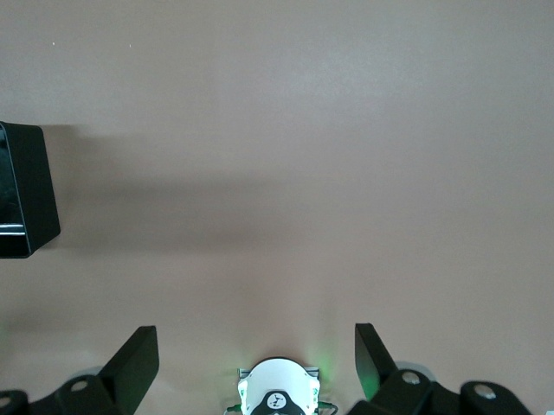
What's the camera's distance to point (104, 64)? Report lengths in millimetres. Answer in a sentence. Seen from the camera, point (104, 64) lies at a depth of 611 mm.
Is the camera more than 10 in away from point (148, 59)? yes
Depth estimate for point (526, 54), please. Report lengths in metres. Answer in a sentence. The distance between the lens and point (526, 54) is 0.594 m.
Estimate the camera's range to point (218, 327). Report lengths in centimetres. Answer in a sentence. Measured from the camera, point (218, 327) is 74.6 cm away.
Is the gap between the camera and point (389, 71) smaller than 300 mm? no
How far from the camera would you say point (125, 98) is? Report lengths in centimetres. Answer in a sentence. Along the camera's viewing axis, point (125, 98) is 62.6 cm out.
